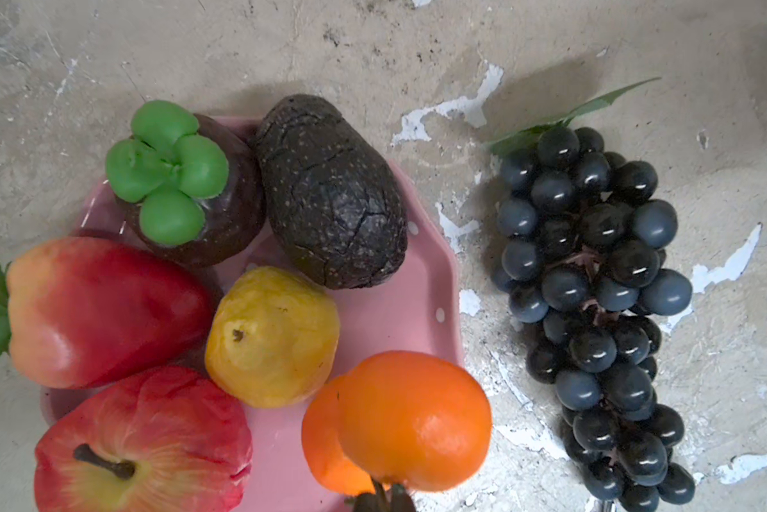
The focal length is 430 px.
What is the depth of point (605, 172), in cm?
18.9
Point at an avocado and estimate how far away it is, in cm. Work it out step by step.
Pixel: (336, 210)
Endpoints: (266, 212), (391, 170)
Size in pixels = sqrt((391 - 266)**2 + (212 - 170)**2) = 132 px
Actual size ~ 5.1 cm
Depth = focal length * actual size / size in pixels = 430 * 5.1 / 132 = 16.6 cm
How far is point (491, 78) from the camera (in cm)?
23.3
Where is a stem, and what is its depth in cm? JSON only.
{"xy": [83, 453], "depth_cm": 13.9}
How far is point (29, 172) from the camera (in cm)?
22.3
